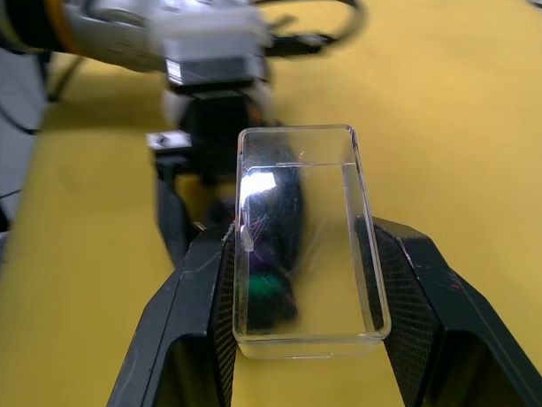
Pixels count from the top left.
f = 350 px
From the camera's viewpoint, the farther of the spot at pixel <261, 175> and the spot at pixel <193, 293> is the spot at pixel <261, 175>.
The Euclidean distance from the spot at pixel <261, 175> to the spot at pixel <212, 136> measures 3 inches.
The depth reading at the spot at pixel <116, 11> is 8 inches.
